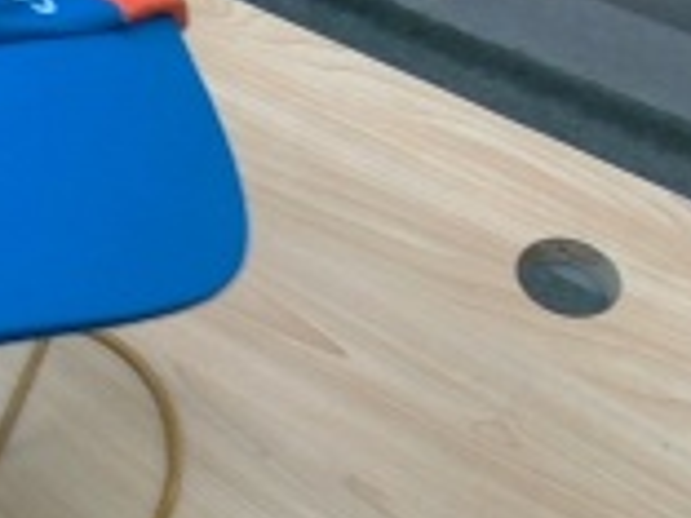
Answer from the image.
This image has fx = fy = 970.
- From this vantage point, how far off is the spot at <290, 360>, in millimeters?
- 429 mm
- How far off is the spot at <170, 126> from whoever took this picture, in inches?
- 7.7 in
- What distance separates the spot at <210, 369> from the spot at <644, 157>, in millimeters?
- 1182 mm
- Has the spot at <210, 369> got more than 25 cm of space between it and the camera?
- yes
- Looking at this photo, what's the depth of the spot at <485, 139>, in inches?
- 21.2 in
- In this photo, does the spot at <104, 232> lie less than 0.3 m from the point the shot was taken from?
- yes
